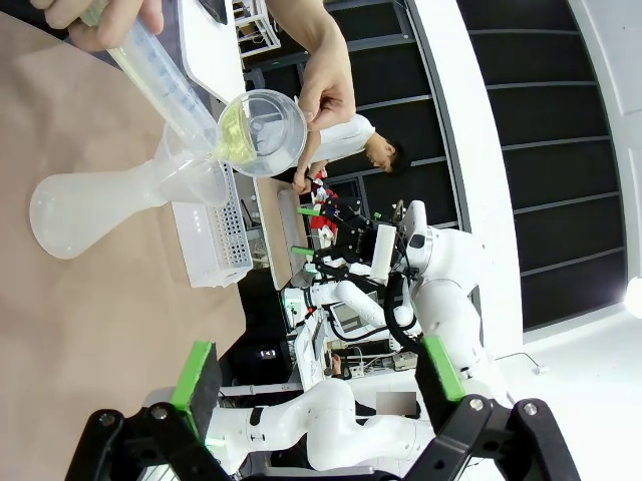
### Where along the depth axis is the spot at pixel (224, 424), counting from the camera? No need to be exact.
75 centimetres.

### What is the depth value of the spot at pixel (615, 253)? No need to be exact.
394 centimetres.

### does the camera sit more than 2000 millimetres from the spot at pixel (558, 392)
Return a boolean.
True

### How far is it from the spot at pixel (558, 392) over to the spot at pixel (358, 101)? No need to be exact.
437 centimetres.

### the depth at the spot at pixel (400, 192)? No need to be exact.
459 centimetres.

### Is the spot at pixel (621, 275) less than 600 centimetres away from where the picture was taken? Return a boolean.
True

